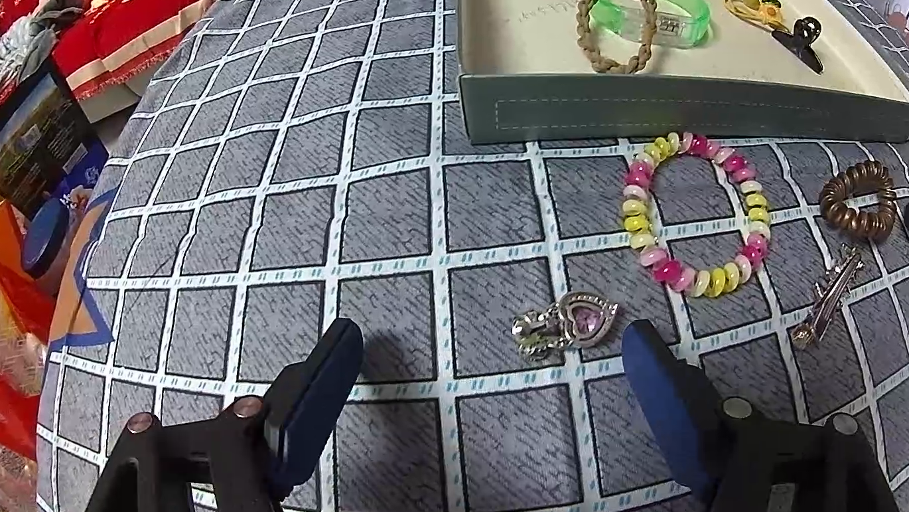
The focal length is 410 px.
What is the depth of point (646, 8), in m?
0.182
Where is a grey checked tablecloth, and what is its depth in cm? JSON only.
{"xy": [273, 226], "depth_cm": 15.0}
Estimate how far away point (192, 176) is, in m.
0.169
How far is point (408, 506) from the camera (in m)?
0.095
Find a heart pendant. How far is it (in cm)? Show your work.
Pixel: (568, 323)
Endpoints: (556, 301), (577, 347)
Size in the image = sqrt((577 - 556)**2 + (347 - 301)**2) = 51 px
True size ~ 1.6 cm
Depth = focal length * true size / size in the image = 410 * 1.6 / 51 = 12.9 cm
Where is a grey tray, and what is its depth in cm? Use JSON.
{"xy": [685, 119], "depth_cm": 15.6}
